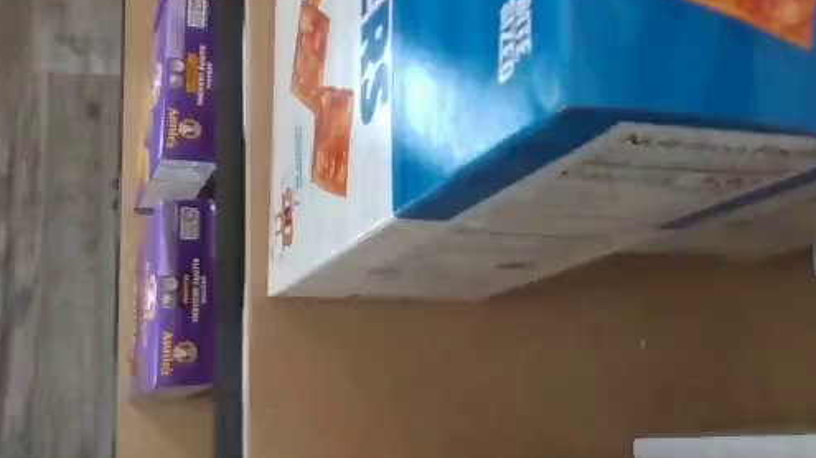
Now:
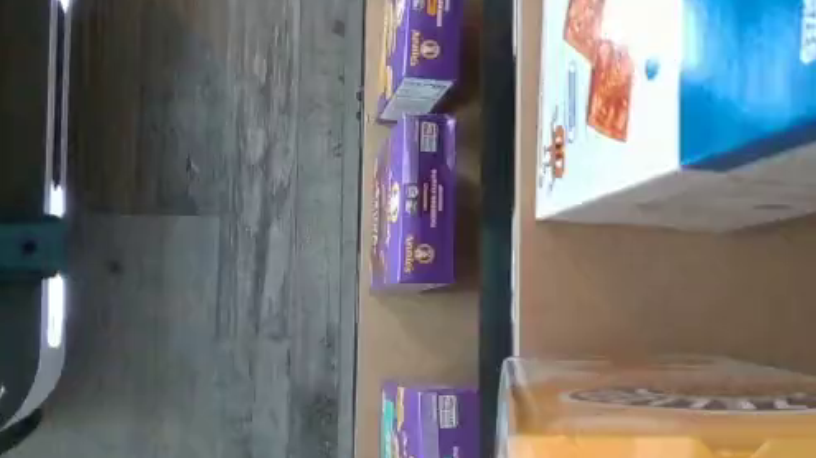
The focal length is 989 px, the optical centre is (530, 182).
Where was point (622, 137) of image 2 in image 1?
[343, 191]
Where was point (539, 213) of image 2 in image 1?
[272, 289]
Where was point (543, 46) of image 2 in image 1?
[274, 105]
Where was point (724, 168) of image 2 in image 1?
[444, 217]
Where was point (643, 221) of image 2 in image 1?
[390, 292]
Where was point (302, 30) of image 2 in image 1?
[50, 114]
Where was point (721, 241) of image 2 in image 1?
[479, 311]
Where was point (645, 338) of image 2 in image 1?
[398, 423]
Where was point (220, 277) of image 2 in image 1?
out of view
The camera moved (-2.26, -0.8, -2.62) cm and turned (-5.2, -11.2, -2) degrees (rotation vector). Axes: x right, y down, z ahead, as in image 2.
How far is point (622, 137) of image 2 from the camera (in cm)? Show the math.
In image 1: (343, 191)
Lens distortion: small
With the camera's turn undone = (343, 191) rotated by (5.2, 11.2, 2) degrees = (540, 98)
Shift in x = 540 - 622 = -82 px
Pixels from centre = 540 - 530 = 10 px
Depth = (focal length * move right - pixels from centre * move ahead) / shift = (989 * (-2.26) - 10 * (-2.62)) / (-82) = (-2235.14 - (-26.2)) / (-82) = -2208.94 / (-82) = 26.9 cm
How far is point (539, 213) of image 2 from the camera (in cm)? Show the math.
In image 1: (272, 289)
Lens distortion: small
With the camera's turn undone = (272, 289) rotated by (5.2, 11.2, 2) degrees = (470, 191)
Shift in x = 470 - 539 = -69 px
Pixels from centre = 470 - 530 = -60 px
Depth = (focal length * move right - pixels from centre * move ahead) / shift = (989 * (-2.26) - (-60) * (-2.62)) / (-69) = (-2235.14 - 157.2) / (-69) = -2392.34 / (-69) = 34.7 cm
